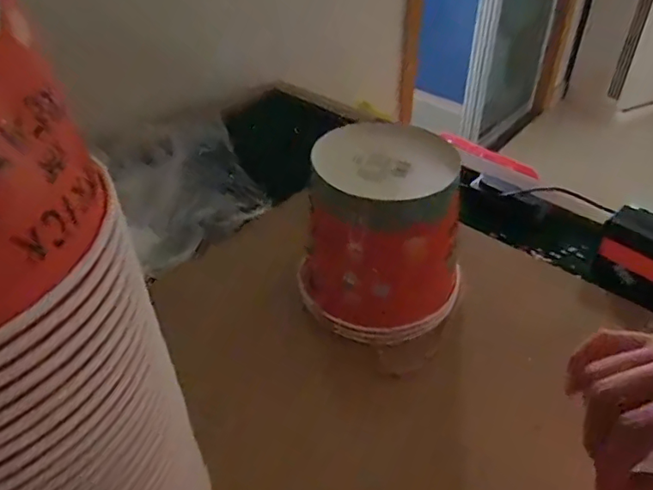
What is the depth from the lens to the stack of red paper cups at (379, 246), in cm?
49.7
